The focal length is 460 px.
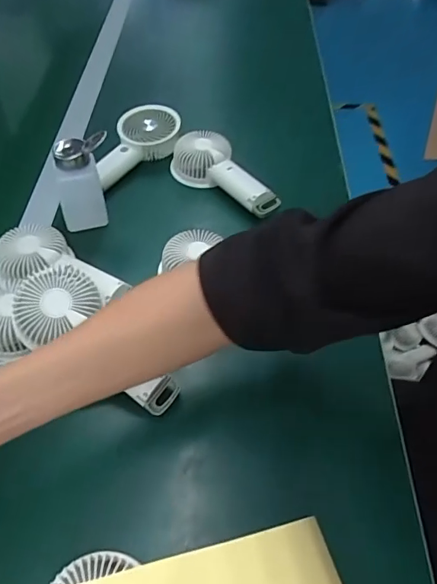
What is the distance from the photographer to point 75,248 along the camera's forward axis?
1.822 ft

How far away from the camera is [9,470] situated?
0.459 metres

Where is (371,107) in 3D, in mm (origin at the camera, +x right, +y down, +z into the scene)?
(569, -689, 1782)

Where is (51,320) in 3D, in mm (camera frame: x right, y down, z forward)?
(-155, 26, 418)

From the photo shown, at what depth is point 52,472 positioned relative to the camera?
18.51 inches

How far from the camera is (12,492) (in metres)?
0.458

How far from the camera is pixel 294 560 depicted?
0.284 meters

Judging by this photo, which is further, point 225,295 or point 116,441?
point 116,441

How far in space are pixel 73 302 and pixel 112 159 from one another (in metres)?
0.286

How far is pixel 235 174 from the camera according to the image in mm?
612

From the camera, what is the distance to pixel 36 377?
1.069ft

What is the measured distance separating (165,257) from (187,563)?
332 millimetres

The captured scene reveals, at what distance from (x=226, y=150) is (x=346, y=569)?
0.495 meters

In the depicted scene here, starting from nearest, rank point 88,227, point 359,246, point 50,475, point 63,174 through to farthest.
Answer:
point 359,246 → point 50,475 → point 63,174 → point 88,227

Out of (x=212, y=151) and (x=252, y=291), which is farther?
(x=212, y=151)

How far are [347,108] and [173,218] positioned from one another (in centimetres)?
140.2

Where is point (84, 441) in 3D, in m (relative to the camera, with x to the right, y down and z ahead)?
(-0.142, 0.158, 0.480)

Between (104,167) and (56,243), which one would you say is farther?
(104,167)

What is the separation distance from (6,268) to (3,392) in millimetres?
224

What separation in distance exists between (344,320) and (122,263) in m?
0.330

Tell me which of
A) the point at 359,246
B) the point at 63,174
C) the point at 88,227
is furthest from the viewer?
the point at 88,227

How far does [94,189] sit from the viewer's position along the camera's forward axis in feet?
1.798

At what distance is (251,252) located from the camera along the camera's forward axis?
34.1 cm
